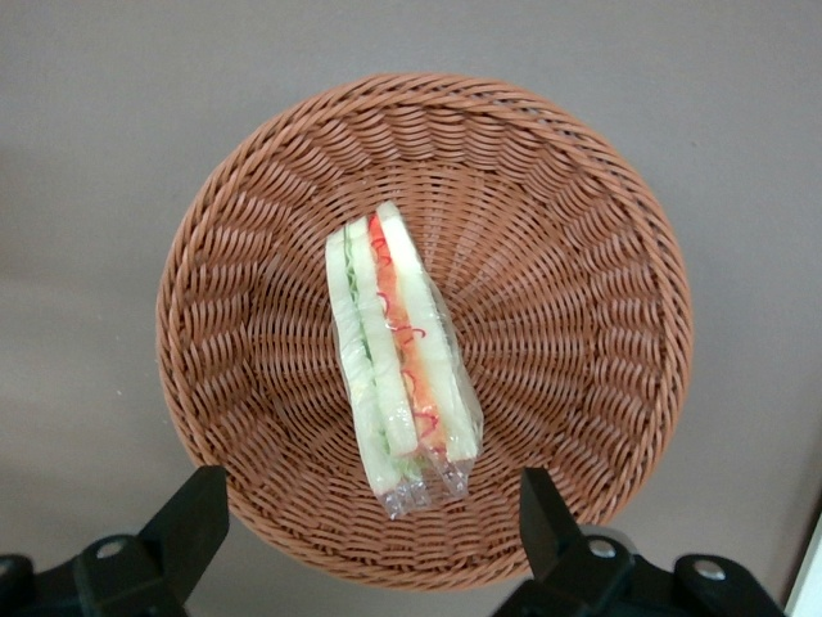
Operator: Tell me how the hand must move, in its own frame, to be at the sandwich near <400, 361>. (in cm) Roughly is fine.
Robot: Measured from the fingertips in gripper coordinates, the sandwich near <400, 361> lies 1 cm to the right, 2 cm up and 7 cm forward.
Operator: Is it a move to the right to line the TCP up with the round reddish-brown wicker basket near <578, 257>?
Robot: Yep.
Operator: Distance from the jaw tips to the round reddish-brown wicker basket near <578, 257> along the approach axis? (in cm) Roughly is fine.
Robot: The along-axis distance from the fingertips to the round reddish-brown wicker basket near <578, 257> works out to 15 cm.
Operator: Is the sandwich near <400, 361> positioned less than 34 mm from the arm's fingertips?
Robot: Nope.
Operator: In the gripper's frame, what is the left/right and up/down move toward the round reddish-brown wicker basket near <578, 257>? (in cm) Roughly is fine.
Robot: In the gripper's own frame, pointing the fingers straight at the round reddish-brown wicker basket near <578, 257> calls for a shift of 11 cm to the right and 6 cm up.
